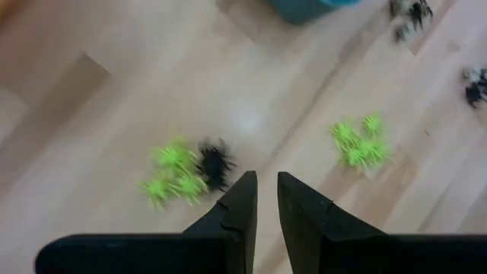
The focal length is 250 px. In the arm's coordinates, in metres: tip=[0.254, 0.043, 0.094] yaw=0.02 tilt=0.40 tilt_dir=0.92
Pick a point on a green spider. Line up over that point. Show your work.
Green spider: at (373, 121)
Going straight down, the gripper lands at: (227, 158)
Offset right in the picture ≈ 0.146 m
Offset up in the picture ≈ 0.031 m
Picture right, in the arm's axes = (cos(yaw), sin(yaw)) = (cos(0.02), sin(0.02)) = (1.000, 0.020)
Picture up, in the arm's axes = (-sin(yaw), cos(yaw)) = (-0.020, 1.000)
Move = offset right × picture right + offset up × picture up = 0.146 × (1.000, 0.020) + 0.031 × (-0.020, 1.000) = (0.145, 0.034) m
Goal = tip + move = (0.254, 0.043) + (0.145, 0.034) = (0.399, 0.077) m
Distance to move = √(0.145² + 0.034²) = 0.149 m
Lined up to begin with (within 0.02 m)? 0.149 ≥ 0.02, so no
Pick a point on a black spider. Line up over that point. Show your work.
Black spider: at (215, 166)
Going straight down, the gripper lands at: (227, 158)
Offset right in the picture ≈ -0.010 m
Offset up in the picture ≈ -0.007 m
Picture right, in the arm's axes = (cos(yaw), sin(yaw)) = (cos(0.02), sin(0.02)) = (1.000, 0.020)
Picture up, in the arm's axes = (-sin(yaw), cos(yaw)) = (-0.020, 1.000)
Move = offset right × picture right + offset up × picture up = -0.010 × (1.000, 0.020) + (-0.007) × (-0.020, 1.000) = (-0.010, -0.007) m
Goal = tip + move = (0.254, 0.043) + (-0.010, -0.007) = (0.244, 0.036) m
Distance to move = √((-0.010)² + (-0.007)²) = 0.012 m
Lined up to begin with (within 0.02 m)? 0.012 < 0.02, so yes
